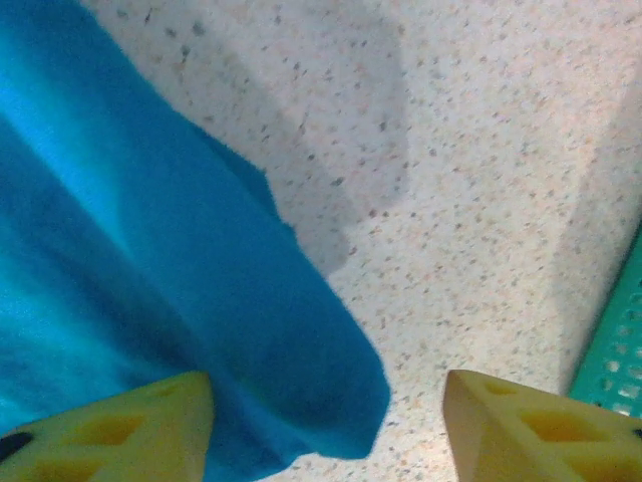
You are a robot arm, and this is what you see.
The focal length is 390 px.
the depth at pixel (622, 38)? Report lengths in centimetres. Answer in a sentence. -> The camera sees pixel (622, 38) at a depth of 23.1 centimetres.
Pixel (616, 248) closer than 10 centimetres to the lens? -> no
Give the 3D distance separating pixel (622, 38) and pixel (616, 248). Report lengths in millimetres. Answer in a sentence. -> The straight-line distance between pixel (622, 38) and pixel (616, 248) is 125 millimetres.
